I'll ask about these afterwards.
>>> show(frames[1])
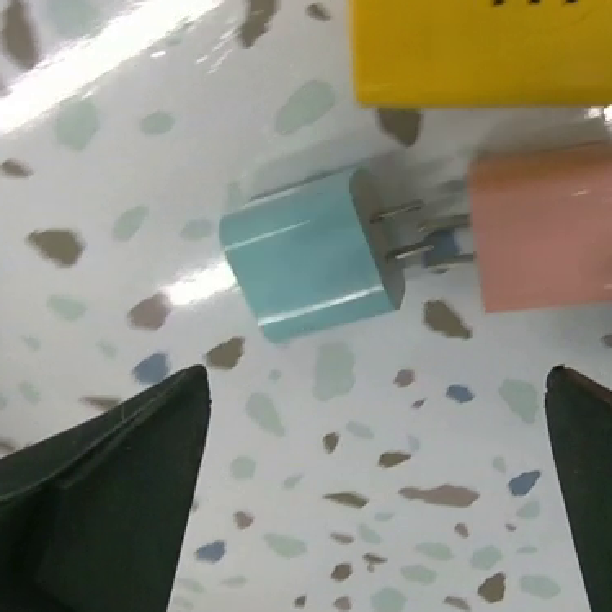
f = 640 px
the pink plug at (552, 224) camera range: 0.166 m
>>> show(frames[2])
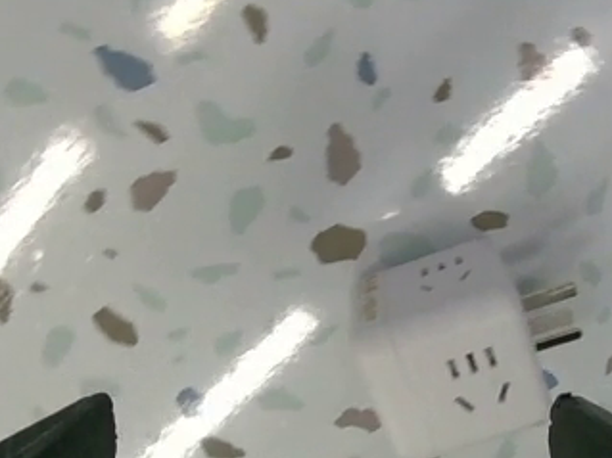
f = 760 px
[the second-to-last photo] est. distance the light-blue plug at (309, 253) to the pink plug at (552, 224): 0.066 m
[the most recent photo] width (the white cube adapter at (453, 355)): 0.056 m
